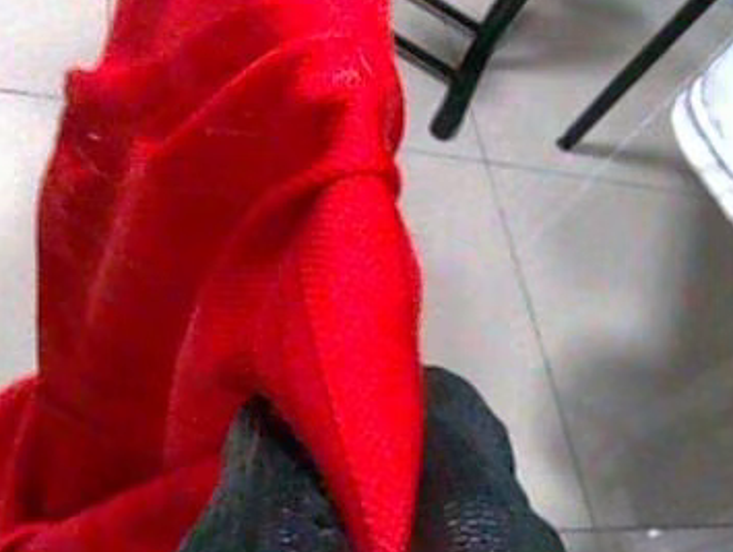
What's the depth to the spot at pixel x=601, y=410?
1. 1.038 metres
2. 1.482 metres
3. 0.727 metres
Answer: 1. 1.038 metres
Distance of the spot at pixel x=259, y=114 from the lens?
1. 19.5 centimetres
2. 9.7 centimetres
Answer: 2. 9.7 centimetres
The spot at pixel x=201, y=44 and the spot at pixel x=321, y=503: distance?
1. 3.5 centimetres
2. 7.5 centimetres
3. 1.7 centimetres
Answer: 2. 7.5 centimetres
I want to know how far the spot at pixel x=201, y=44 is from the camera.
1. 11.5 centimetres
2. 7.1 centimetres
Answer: 1. 11.5 centimetres
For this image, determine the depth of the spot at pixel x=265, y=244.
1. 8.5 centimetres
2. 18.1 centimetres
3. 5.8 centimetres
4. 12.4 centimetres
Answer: 1. 8.5 centimetres
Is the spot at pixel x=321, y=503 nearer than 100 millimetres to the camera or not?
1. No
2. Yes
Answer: 2. Yes
